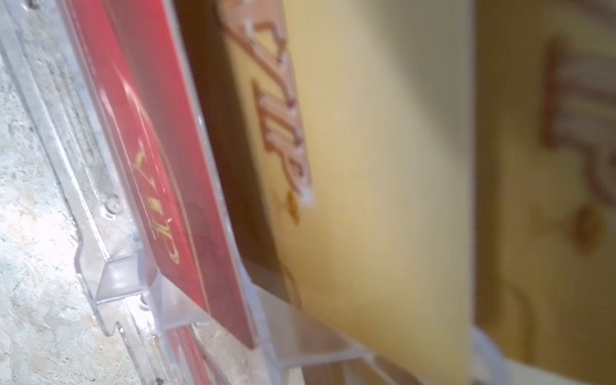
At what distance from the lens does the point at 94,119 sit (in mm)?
112

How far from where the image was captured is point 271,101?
55 millimetres

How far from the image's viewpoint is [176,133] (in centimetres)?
6.0

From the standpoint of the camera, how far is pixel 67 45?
0.346ft

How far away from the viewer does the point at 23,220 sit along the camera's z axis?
11.3 centimetres

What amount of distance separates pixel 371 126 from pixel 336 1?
0.014 metres

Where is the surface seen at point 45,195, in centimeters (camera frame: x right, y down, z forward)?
(-9.2, 0.0, 11.3)

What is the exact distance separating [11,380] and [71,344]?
0.111 ft

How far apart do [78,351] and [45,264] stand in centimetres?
3.9

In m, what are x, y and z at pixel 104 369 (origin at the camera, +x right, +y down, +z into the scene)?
(-0.086, 0.070, 0.133)

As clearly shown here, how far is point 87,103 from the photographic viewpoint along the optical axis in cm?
11.0

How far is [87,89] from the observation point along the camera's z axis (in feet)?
0.359

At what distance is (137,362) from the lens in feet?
0.447

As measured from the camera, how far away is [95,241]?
0.121 m

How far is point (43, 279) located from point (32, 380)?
0.156 feet

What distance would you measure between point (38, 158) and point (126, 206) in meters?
0.033

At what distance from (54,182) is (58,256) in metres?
0.027

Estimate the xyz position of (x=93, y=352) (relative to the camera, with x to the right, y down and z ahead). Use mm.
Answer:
(-88, 62, 131)
